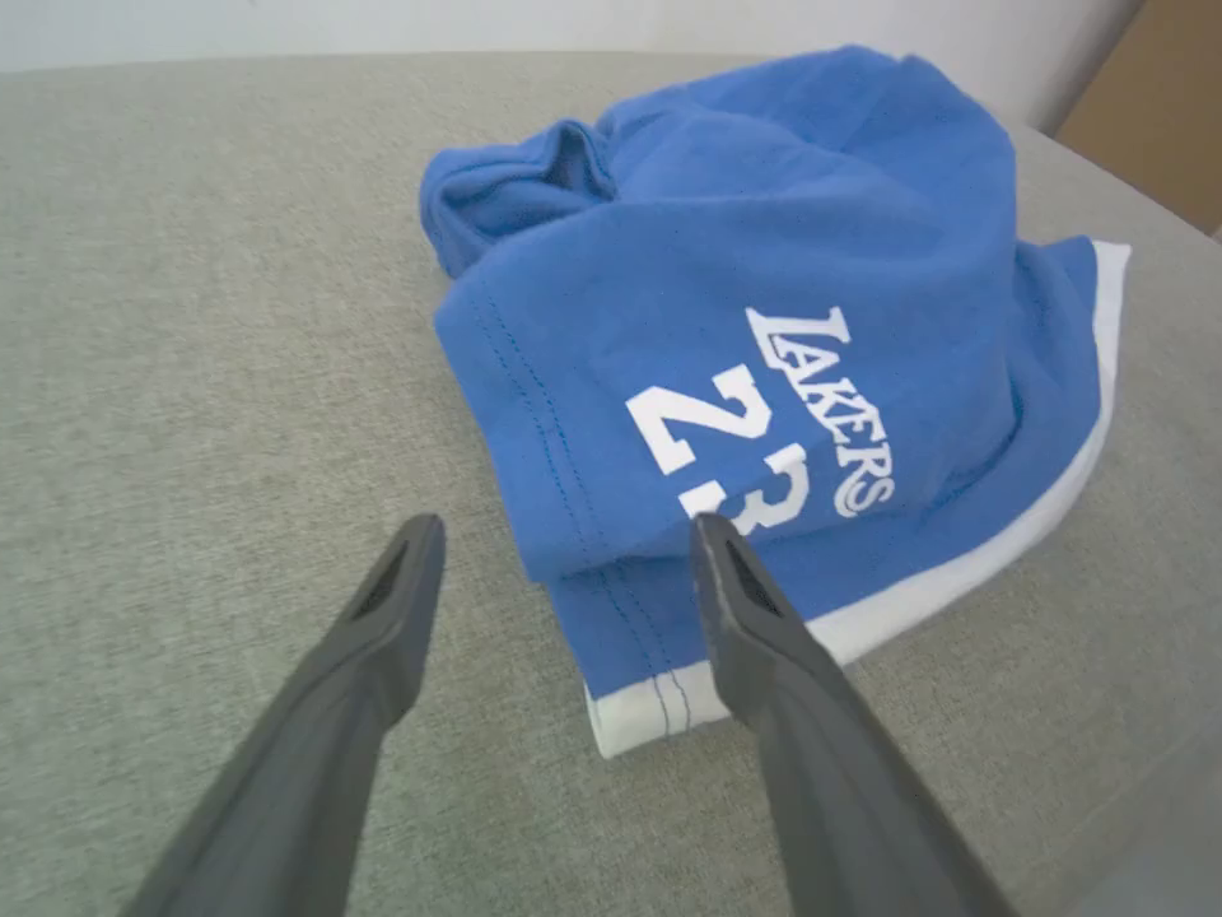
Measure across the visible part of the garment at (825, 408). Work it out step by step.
True span ~ 17.2 cm
Endpoints: (702, 80), (907, 626)
Span in the image = sqrt((907 - 702)**2 + (626 - 80)**2) = 583 px
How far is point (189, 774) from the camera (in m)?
0.121
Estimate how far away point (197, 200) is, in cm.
21.9
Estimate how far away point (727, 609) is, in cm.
8.4
